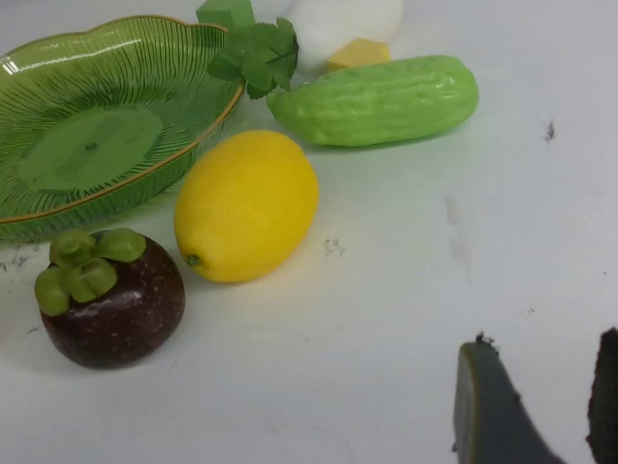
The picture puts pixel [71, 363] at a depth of 29.0 cm.
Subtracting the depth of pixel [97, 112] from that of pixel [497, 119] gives -9.7 cm.
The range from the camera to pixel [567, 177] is 32.0 cm.
